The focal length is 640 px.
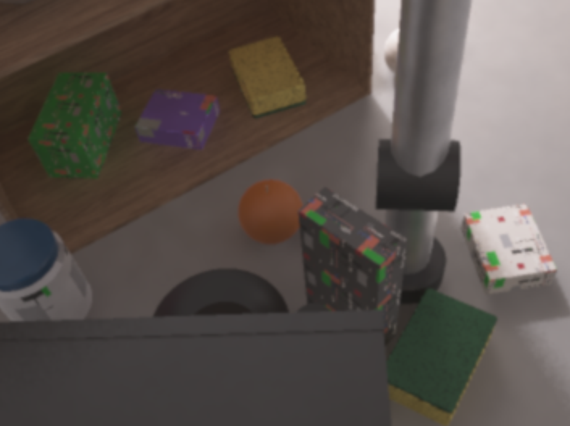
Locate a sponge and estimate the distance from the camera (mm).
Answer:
[267,78], 868 mm

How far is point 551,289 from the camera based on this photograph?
2.216 ft

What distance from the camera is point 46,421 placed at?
0.284m

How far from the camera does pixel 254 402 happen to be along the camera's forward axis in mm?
283

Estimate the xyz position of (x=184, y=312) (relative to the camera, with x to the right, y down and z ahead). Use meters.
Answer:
(-0.108, 0.108, 0.684)

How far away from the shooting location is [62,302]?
25.56 inches

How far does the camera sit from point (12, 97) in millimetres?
869

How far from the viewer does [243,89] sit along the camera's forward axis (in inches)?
34.82

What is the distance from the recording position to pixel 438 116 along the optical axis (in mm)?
510

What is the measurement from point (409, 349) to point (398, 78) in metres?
0.253

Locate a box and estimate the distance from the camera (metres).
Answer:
[178, 118], 0.841 metres

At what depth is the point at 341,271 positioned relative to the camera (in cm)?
56.8

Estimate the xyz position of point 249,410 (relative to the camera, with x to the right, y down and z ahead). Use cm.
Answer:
(-1.6, 8.9, 28.0)
